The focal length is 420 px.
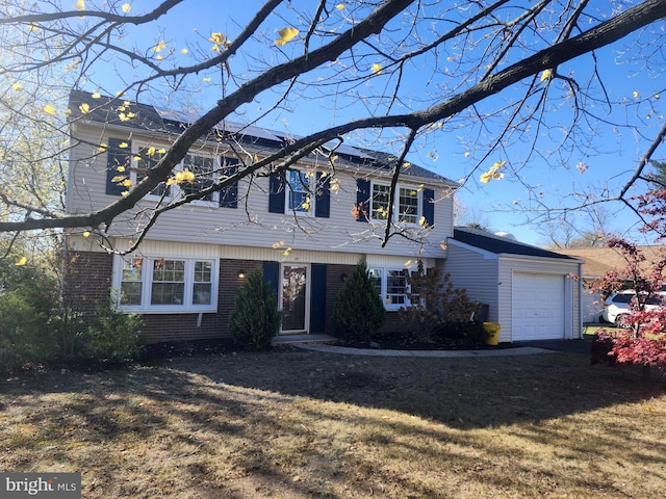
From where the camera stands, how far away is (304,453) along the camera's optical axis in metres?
4.41

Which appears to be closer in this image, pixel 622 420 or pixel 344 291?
pixel 622 420

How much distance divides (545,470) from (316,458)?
89.5 inches

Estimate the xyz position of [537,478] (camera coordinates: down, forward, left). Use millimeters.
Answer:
(2176, 3982, -1940)

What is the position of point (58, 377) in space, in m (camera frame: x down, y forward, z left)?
(2.26, 7.38, 4.82)

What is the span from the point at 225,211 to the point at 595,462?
9.54 m

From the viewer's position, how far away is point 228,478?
12.6ft

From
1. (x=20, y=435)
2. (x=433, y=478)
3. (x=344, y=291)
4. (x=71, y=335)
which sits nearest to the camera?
(x=433, y=478)

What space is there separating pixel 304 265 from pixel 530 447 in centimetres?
896

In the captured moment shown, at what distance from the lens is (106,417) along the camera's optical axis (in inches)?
213

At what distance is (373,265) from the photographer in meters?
13.8

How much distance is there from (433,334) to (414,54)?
971 centimetres

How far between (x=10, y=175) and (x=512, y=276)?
13.1 metres

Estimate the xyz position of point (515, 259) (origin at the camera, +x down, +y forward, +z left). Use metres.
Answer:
(0.31, 13.36, -5.81)

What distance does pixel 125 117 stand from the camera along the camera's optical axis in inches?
175

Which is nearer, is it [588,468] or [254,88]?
[254,88]

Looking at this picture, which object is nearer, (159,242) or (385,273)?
(159,242)

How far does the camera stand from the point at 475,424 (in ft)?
18.0

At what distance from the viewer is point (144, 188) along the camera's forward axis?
3080 mm

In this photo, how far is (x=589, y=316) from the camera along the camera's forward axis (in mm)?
21688

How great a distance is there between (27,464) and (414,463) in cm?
375

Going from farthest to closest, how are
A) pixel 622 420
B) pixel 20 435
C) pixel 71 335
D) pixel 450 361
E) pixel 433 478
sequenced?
pixel 450 361 → pixel 71 335 → pixel 622 420 → pixel 20 435 → pixel 433 478

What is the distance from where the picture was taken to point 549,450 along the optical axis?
464 cm
